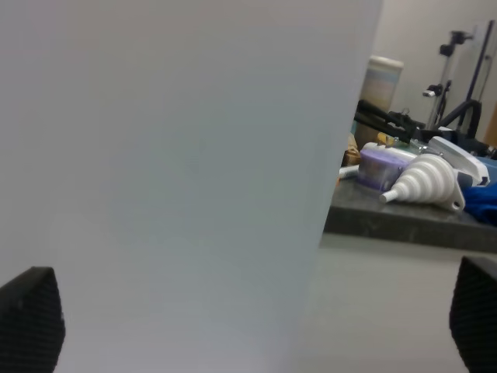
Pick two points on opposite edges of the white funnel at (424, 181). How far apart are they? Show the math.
True size ≈ 8.6 cm
Endpoints: (422, 202), (428, 153)
Size in pixels = √((428 - 422)² + (202 - 153)²) = 49 px
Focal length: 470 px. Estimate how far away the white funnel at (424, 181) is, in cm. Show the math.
Depth = focal length × true size / size in pixels = 470 × 8.6 / 49 = 82.5 cm
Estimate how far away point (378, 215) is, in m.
0.70
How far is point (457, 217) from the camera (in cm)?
75.4
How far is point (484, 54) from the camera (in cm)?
299.0
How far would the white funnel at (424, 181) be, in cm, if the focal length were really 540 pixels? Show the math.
Depth = focal length × true size / size in pixels = 540 × 8.6 / 49 = 94.8 cm
